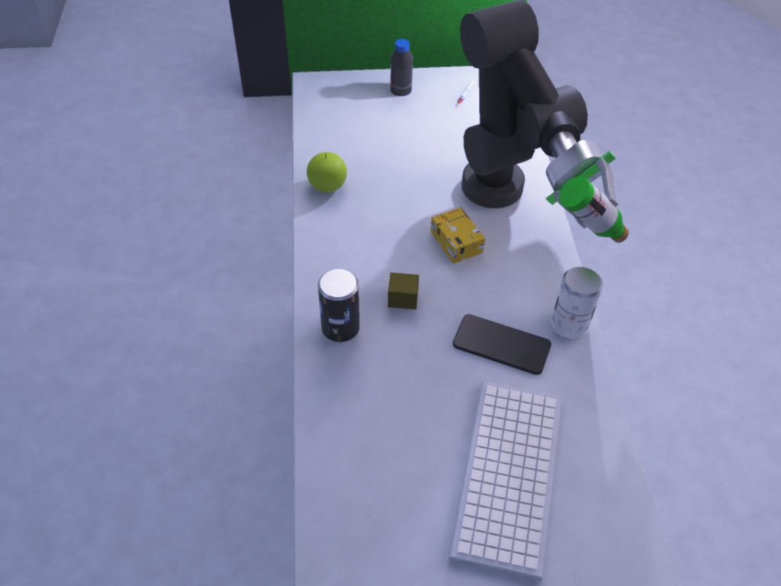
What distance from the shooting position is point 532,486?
1188 mm

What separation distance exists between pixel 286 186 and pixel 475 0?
4.247 ft

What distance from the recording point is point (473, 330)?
4.523 feet

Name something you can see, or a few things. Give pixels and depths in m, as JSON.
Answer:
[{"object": "block", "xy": [403, 291], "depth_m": 1.385}, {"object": "bottle", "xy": [592, 209], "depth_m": 1.247}]

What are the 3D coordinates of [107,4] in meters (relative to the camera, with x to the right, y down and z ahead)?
(-1.304, -1.329, 3.697)

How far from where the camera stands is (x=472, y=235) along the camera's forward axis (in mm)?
1476

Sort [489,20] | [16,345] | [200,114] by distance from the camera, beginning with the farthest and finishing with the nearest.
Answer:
[200,114] → [16,345] → [489,20]

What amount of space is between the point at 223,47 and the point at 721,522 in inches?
105.79

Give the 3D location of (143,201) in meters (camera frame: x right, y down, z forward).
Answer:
(-0.888, -0.331, 2.889)

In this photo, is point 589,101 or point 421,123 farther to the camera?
point 589,101

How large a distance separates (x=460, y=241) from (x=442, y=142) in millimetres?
327

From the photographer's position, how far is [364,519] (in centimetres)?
117.0

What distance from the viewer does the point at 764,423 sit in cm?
234.6

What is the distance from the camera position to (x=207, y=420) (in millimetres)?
2324

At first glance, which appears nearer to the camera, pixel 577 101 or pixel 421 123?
pixel 577 101

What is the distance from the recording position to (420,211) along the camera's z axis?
157.0cm

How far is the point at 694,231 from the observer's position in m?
2.832

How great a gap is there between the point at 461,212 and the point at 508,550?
0.642m
